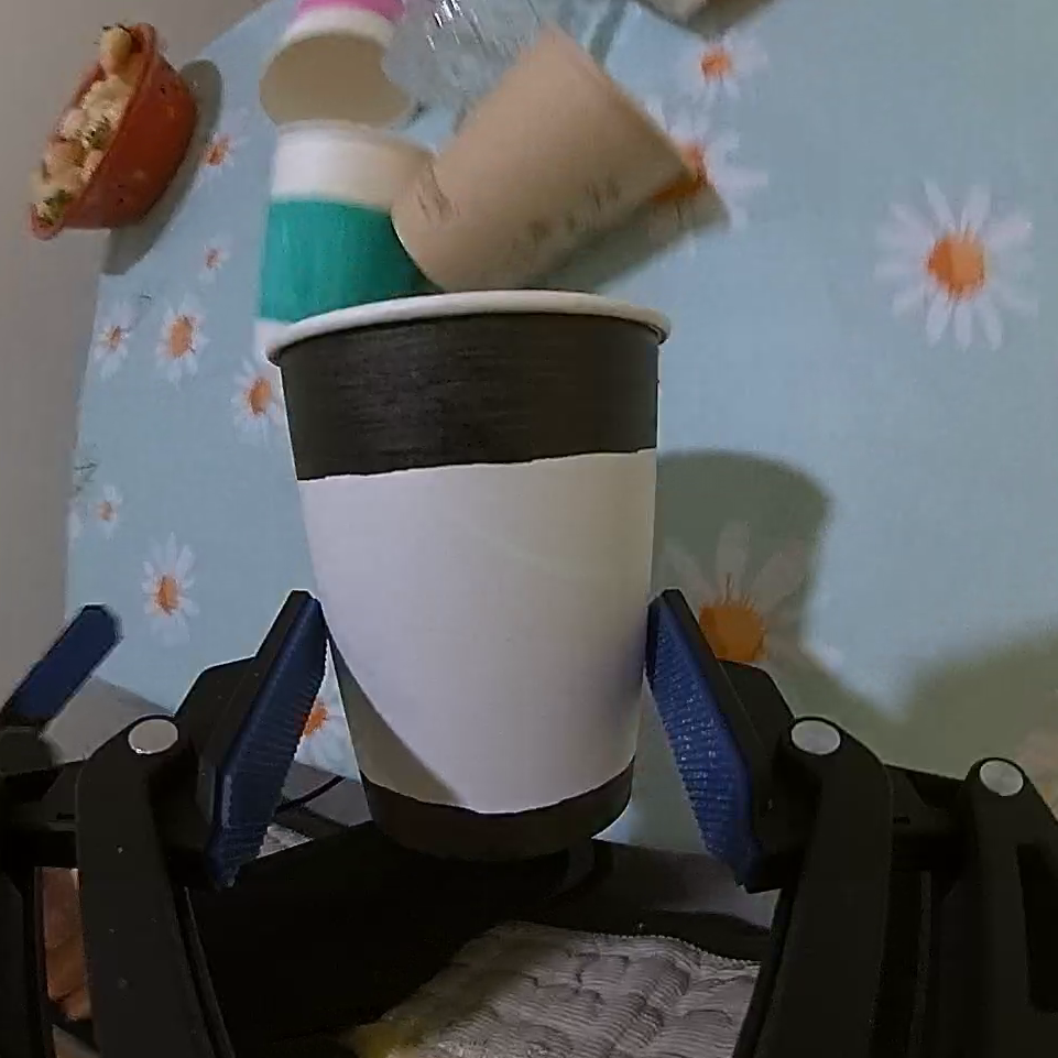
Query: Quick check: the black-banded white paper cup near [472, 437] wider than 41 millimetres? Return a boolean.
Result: True
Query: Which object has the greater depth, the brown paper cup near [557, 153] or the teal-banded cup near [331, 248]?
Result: The teal-banded cup is deeper.
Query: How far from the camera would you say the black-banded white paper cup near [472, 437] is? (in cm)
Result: Maybe 9.2 centimetres.
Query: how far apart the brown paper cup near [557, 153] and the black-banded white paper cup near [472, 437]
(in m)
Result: About 0.128 metres, straight-line.
